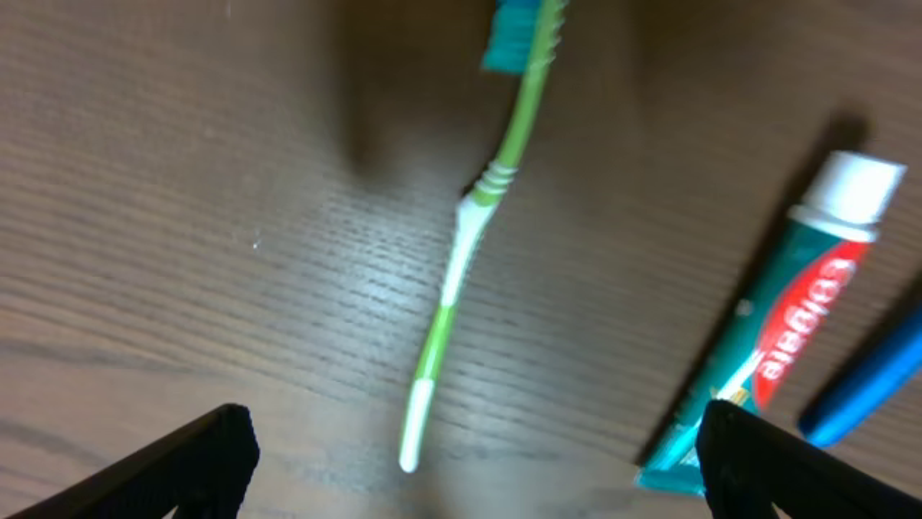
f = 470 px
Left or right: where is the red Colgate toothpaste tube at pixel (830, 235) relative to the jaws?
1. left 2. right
2
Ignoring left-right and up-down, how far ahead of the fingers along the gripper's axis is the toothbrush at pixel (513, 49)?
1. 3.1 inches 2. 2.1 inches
1
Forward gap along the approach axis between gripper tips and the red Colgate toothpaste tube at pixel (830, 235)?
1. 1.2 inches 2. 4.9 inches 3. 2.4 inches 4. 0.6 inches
3
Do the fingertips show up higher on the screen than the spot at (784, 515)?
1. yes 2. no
1
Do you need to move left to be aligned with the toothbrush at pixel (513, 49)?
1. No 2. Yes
1
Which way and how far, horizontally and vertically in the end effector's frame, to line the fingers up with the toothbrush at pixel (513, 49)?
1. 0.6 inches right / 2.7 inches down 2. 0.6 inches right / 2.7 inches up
2
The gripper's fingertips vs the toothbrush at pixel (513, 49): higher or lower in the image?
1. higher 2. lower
2
